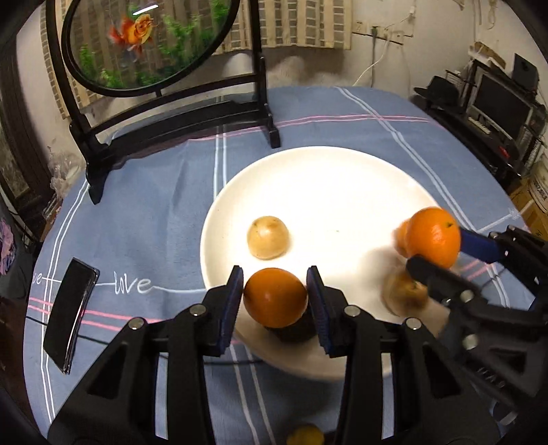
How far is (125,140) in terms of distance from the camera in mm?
296

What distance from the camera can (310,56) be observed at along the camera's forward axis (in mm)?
763

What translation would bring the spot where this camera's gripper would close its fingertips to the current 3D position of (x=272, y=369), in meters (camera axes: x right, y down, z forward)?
(-0.001, 0.087, 0.005)

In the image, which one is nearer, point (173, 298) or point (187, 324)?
point (187, 324)

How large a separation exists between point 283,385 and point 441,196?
0.298 meters

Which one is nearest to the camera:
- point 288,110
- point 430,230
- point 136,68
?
point 430,230

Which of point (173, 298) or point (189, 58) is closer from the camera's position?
point (173, 298)

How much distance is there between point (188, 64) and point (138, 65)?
8.4 cm

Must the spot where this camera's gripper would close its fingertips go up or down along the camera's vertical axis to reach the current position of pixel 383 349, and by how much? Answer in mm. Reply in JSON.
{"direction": "down", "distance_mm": 17}

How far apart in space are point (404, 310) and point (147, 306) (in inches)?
8.85

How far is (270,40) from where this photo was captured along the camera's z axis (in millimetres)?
626

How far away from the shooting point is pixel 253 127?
37.0 cm

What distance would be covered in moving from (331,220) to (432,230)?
0.122m

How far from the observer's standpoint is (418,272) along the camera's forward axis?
104mm

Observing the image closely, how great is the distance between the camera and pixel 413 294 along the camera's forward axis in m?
0.131

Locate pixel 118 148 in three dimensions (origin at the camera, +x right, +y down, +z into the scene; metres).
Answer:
(-0.289, -0.127, 0.297)

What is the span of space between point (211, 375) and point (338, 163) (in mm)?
265

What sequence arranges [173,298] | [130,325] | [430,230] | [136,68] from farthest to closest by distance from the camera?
[136,68]
[173,298]
[430,230]
[130,325]

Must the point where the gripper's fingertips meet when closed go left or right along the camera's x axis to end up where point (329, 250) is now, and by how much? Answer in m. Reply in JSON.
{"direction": "right", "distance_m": 0.054}

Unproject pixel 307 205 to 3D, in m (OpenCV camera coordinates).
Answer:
(0.037, -0.013, 0.231)

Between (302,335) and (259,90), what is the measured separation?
0.347 metres

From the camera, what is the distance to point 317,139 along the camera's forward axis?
1.038 ft

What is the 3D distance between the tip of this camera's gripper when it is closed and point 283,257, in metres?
0.064

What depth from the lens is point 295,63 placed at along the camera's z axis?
784mm

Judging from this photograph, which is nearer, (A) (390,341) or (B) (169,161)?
(A) (390,341)

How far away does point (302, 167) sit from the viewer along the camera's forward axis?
0.250 metres

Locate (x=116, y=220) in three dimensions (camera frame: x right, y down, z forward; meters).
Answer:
(-0.223, 0.005, 0.238)
